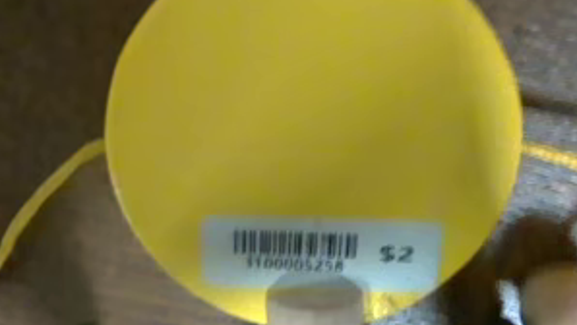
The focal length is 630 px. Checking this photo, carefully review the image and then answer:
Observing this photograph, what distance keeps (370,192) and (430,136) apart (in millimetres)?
10

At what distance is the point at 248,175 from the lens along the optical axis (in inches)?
3.06

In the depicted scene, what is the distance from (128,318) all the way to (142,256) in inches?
0.46

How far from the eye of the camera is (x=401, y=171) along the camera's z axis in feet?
0.252

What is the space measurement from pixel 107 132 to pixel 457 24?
43 mm

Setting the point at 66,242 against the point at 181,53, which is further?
the point at 66,242

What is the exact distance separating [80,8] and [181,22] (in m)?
0.017

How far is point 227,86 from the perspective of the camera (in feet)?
0.241

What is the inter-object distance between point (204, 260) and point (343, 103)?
0.028 m

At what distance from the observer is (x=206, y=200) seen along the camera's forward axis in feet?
0.260

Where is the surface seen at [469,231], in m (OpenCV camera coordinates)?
(0.023, 0.009, 0.080)

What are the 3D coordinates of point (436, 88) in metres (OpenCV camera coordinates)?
(0.017, -0.009, 0.073)

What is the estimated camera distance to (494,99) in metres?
0.074

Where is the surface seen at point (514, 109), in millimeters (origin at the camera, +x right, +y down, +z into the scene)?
(27, -6, 74)

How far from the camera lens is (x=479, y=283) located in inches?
3.75

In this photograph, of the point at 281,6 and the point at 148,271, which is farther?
the point at 148,271

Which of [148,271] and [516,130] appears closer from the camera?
[516,130]

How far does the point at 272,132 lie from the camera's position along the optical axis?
0.248 feet

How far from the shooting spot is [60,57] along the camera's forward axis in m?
0.082

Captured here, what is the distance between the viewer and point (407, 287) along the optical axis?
0.273 ft
